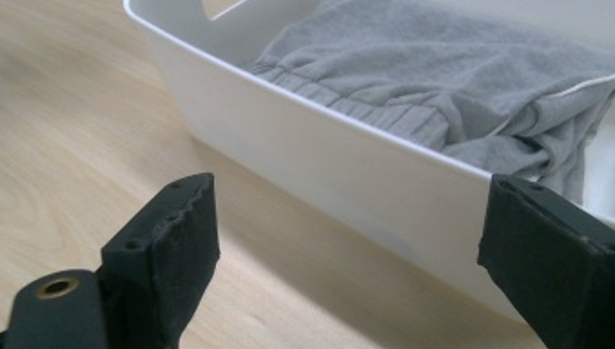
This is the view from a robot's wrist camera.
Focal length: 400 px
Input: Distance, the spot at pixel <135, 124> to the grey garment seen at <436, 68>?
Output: Going straight from the spot at pixel <135, 124> to the grey garment seen at <436, 68> covers 21.1 cm.
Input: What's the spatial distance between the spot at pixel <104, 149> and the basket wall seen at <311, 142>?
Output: The spot at pixel <104, 149> and the basket wall seen at <311, 142> are 17.7 cm apart.
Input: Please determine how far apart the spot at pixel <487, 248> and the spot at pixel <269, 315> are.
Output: The Euclidean distance from the spot at pixel <487, 248> to the spot at pixel <269, 315> measures 12.6 cm.
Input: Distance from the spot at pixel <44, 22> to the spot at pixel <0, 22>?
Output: From the spot at pixel <0, 22> to the spot at pixel <44, 22> it is 4.7 cm.
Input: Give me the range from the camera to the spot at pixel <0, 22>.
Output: The z-distance from the camera to the spot at pixel <0, 22> is 40.0 cm.
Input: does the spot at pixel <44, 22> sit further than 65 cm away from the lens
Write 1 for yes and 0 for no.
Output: 0
